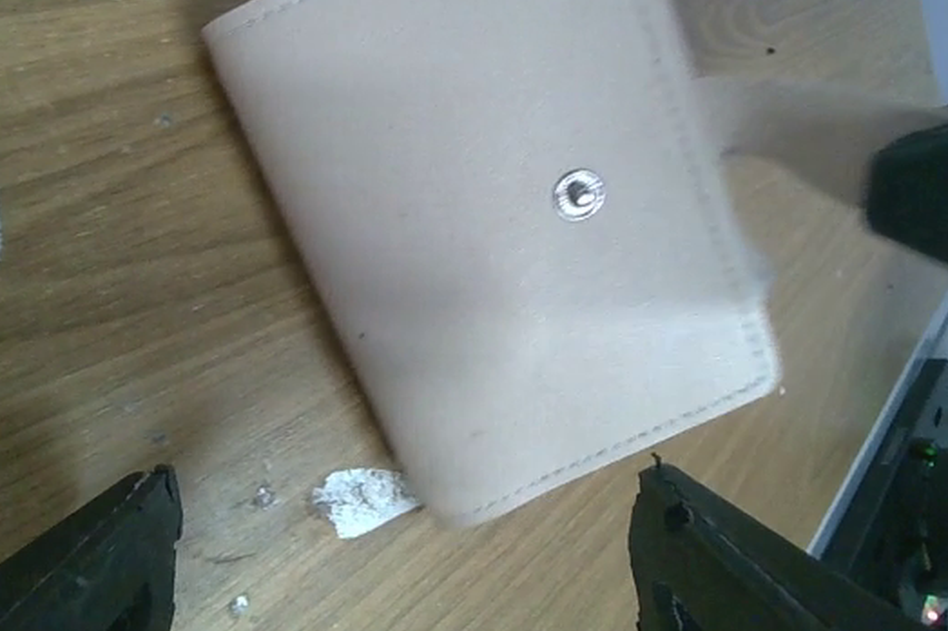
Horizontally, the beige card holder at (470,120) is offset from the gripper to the right.
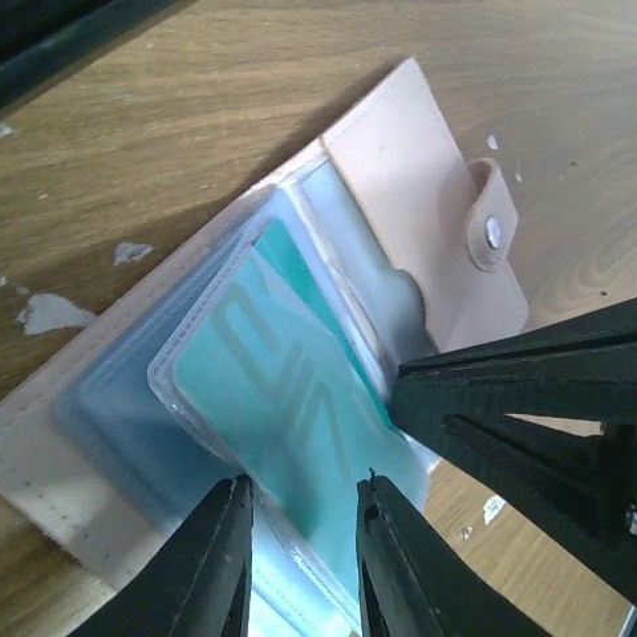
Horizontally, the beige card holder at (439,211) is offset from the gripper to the right.
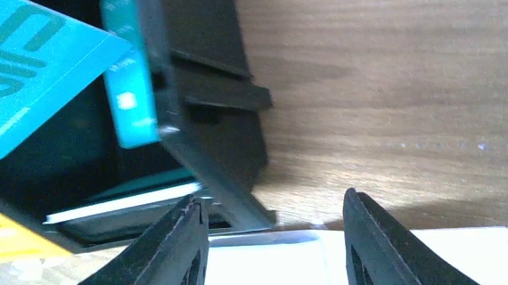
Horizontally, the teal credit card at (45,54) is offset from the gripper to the left.
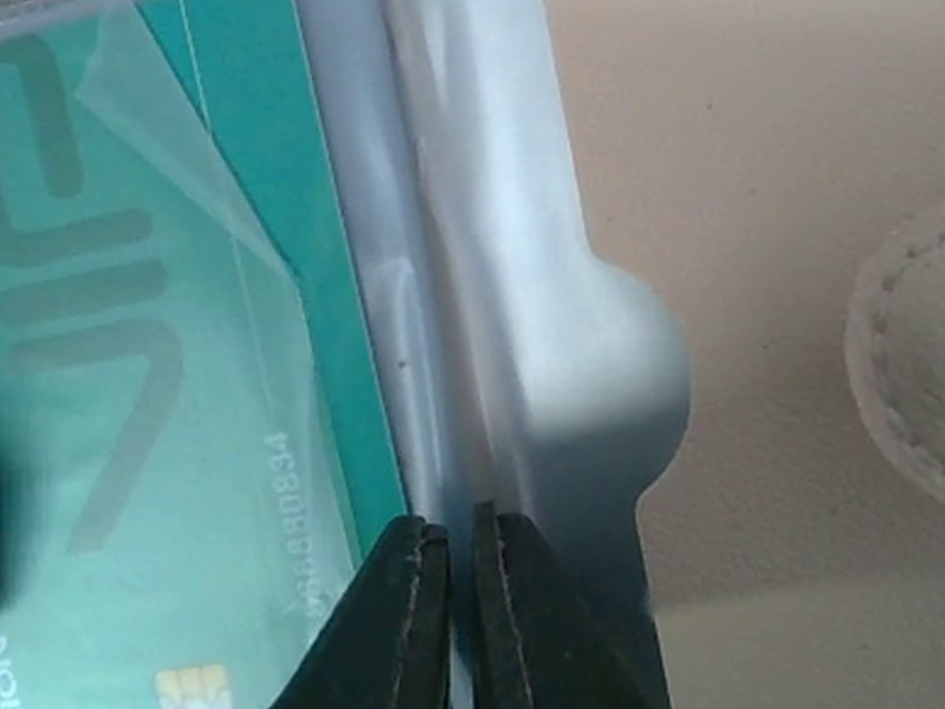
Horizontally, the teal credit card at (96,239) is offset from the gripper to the left.
